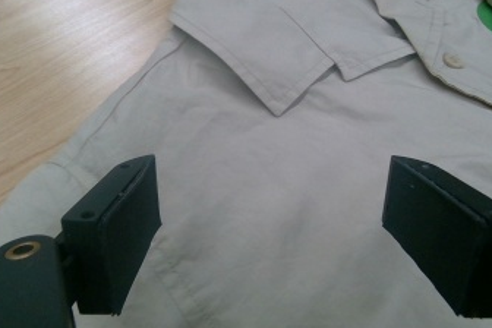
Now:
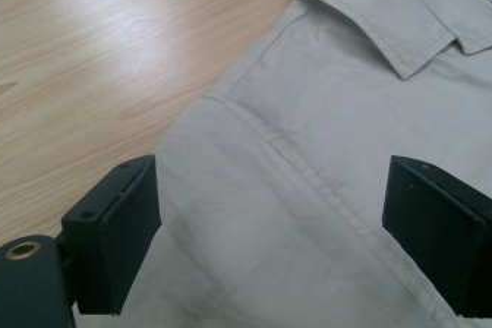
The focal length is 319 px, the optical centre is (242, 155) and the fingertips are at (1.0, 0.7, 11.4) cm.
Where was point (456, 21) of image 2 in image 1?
[335, 44]
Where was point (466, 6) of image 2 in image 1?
[351, 24]
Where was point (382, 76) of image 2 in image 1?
[254, 115]
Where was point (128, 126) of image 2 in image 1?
out of view
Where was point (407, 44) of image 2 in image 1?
[278, 77]
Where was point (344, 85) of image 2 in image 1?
[209, 130]
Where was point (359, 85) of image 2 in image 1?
[225, 129]
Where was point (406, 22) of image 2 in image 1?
[278, 52]
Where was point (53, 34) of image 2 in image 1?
out of view
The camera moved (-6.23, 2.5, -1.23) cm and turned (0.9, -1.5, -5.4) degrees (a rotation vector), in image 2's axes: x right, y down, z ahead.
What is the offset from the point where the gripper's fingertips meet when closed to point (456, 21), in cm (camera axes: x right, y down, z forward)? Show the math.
In image 1: (335, 44)
Lens distortion: small
Without the rotation = (335, 44) rotated by (-0.9, 1.5, 5.4) degrees = (353, 58)
Shift in x = 353 - 456 = -103 px
Pixels from centre = 353 - 242 = 111 px
Depth = (focal length * move right - pixels from centre * move ahead) / shift = (319 * (-6.23) - 111 * (-1.23)) / (-103) = (-1987.37 - (-136.53)) / (-103) = -1850.84 / (-103) = 18.0 cm
Right of the camera ≈ 12.2 cm
Down from the camera ≈ -7.7 cm
Offset = (right, down, depth) - fingertips = (12.2, -7.7, 18.0) - (1.0, 0.7, 11.4) = (11.2, -8.4, 6.6) cm
Between the fingers? no
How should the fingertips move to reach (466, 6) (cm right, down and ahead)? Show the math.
In image 1: (351, 24)
Lens distortion: small
Without the rotation = (351, 24) rotated by (-0.9, 1.5, 5.4) degrees = (371, 40)
Shift in x = 371 - 466 = -95 px
Pixels from centre = 371 - 242 = 129 px
Depth = (focal length * move right - pixels from centre * move ahead) / shift = (319 * (-6.23) - 129 * (-1.23)) / (-95) = (-1987.37 - (-158.67)) / (-95) = -1828.7 / (-95) = 19.2 cm
Right of the camera ≈ 13.6 cm
Down from the camera ≈ -9.1 cm
Offset = (right, down, depth) - fingertips = (13.6, -9.1, 19.2) - (1.0, 0.7, 11.4) = (12.6, -9.8, 7.8) cm
Between the fingers? no
